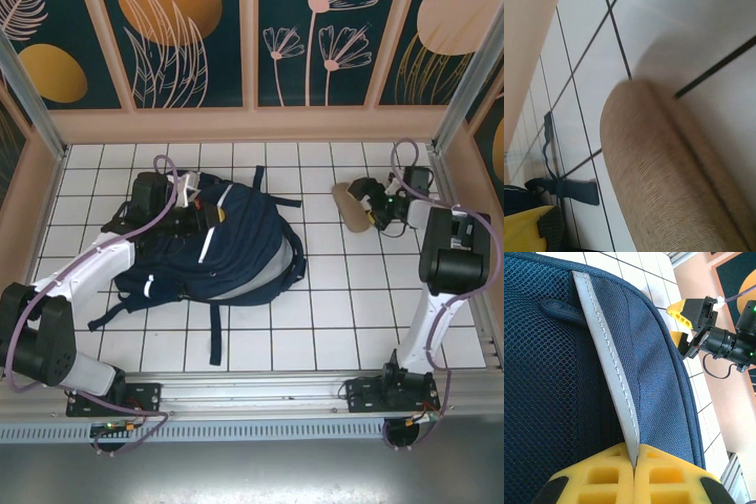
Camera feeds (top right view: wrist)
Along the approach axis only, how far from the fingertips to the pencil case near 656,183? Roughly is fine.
about 2 cm
